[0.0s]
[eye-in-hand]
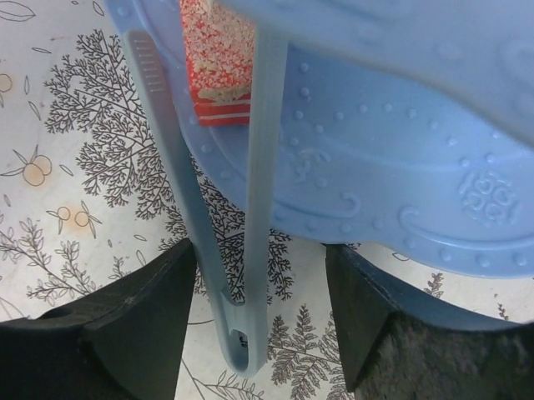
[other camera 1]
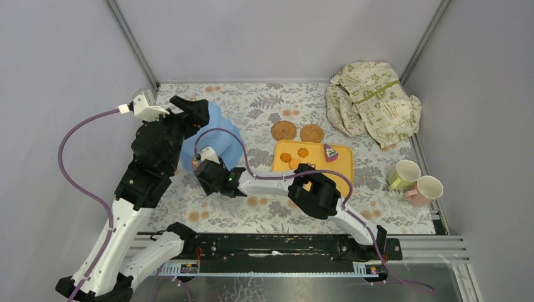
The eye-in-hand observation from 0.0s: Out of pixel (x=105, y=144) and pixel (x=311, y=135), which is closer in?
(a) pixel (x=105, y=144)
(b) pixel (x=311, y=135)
b
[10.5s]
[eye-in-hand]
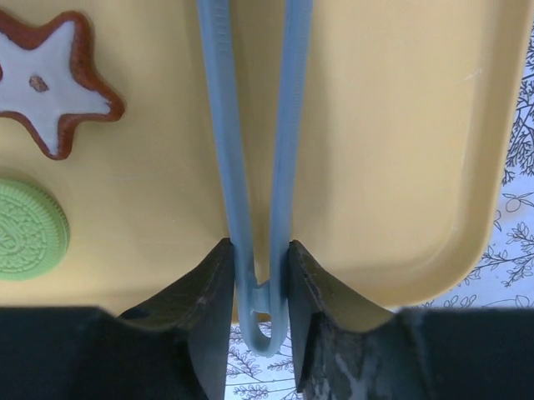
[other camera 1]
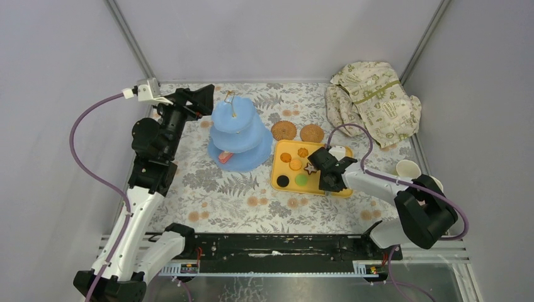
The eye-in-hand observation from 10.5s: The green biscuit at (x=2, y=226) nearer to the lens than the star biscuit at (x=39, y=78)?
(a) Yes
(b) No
b
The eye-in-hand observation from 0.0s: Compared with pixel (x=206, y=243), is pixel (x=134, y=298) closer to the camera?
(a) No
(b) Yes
b
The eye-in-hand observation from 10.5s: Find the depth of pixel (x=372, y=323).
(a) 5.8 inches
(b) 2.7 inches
b
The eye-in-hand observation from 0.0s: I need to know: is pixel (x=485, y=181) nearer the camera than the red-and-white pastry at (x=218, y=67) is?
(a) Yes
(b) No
b
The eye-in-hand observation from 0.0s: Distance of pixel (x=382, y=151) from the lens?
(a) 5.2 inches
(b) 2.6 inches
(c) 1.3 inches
a
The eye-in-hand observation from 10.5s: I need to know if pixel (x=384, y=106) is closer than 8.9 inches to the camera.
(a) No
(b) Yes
b
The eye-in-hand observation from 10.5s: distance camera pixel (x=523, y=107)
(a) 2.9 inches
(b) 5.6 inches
b
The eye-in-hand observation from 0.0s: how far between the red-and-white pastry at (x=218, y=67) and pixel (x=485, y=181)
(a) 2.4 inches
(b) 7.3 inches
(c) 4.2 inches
c
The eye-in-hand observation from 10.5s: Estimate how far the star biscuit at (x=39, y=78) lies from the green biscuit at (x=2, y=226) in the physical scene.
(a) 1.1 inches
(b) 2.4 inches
b
